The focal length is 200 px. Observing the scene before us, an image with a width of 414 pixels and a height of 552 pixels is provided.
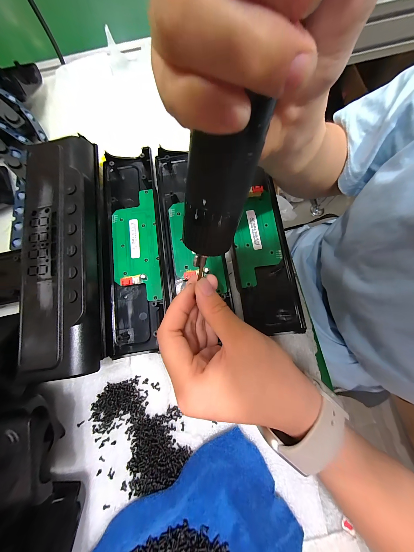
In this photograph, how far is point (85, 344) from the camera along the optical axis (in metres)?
0.17

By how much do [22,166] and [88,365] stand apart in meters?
0.27

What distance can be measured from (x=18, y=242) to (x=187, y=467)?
0.31 m

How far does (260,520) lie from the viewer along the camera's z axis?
0.581 feet

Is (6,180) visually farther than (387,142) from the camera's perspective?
Yes

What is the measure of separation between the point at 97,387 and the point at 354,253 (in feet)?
1.04

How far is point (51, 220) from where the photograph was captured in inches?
7.58

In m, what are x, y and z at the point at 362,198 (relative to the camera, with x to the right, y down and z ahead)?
(0.168, -0.084, 0.211)

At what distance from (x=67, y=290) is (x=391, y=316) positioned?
0.963 feet

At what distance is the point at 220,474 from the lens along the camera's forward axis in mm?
187

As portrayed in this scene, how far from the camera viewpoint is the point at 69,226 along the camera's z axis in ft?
0.62

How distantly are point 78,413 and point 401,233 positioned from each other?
1.146 ft

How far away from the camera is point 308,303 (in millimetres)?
327

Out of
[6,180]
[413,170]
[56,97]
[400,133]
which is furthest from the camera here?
[56,97]

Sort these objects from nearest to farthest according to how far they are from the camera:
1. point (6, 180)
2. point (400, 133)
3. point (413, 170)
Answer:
point (413, 170), point (400, 133), point (6, 180)

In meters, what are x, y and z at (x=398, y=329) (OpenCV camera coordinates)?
(0.169, 0.047, 0.174)

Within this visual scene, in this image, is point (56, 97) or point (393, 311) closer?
point (393, 311)

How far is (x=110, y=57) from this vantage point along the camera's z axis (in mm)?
312

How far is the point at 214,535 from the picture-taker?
6.97 inches

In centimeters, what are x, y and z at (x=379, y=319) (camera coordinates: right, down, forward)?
(16.8, 4.2, 19.1)

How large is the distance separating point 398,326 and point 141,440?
0.26 meters

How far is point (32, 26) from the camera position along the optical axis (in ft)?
2.40
